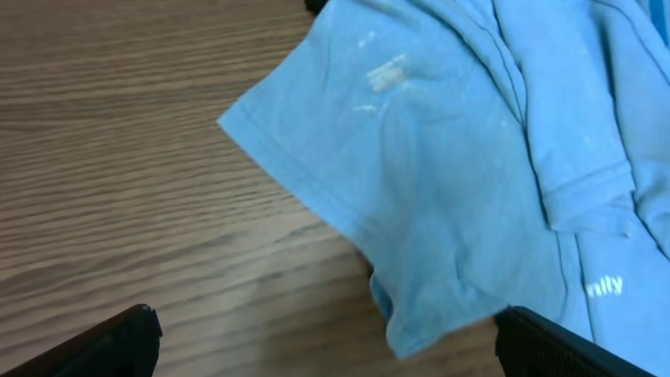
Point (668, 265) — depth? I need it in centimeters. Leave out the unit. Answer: 17.6
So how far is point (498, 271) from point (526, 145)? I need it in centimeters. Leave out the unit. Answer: 6.6
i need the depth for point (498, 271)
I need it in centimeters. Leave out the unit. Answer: 18.3
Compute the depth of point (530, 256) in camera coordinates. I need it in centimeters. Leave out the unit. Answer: 18.2
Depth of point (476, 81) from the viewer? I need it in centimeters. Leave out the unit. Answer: 19.3
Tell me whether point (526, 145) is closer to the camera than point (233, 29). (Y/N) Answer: Y
